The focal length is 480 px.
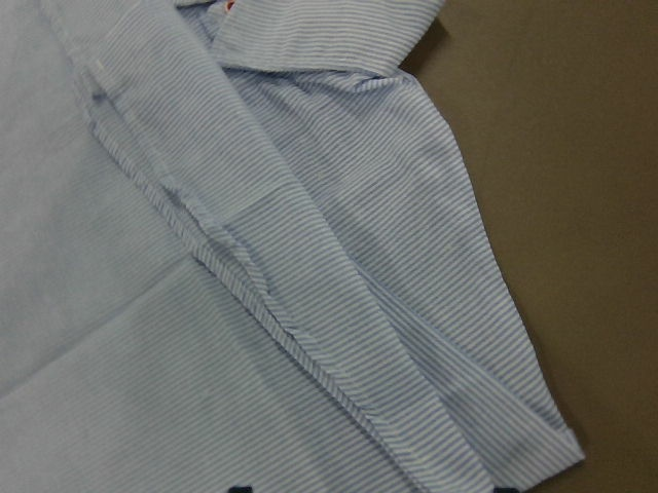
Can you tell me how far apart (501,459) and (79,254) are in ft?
0.728

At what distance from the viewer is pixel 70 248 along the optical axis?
0.250 m

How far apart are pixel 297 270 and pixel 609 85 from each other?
0.161 meters

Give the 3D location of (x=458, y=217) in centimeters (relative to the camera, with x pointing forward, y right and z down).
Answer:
(21.2, 5.7, -1.2)

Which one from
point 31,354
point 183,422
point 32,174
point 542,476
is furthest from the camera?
point 32,174

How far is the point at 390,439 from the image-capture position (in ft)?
0.606

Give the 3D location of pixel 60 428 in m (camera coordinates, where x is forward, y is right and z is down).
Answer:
(0.227, -0.130, 0.088)

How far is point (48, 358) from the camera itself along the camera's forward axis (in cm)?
23.8

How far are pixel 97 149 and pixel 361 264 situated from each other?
160 mm

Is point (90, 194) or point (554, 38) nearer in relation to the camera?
point (554, 38)

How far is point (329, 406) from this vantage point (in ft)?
0.665

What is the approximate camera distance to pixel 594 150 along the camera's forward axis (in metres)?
0.207

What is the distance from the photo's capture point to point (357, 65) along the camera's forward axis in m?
0.226

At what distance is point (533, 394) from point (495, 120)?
121mm

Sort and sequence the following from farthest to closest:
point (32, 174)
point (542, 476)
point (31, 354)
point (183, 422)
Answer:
point (32, 174)
point (31, 354)
point (183, 422)
point (542, 476)

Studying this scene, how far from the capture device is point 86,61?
0.266 metres

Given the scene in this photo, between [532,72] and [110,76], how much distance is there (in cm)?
21.7

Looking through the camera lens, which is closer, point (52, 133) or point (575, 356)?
point (575, 356)

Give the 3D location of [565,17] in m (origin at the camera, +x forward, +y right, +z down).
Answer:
(0.222, 0.110, -0.106)

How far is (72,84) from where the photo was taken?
0.886 feet

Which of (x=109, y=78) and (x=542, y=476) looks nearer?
(x=542, y=476)

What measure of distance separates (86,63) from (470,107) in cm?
21.0

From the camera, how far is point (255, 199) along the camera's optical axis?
0.715ft
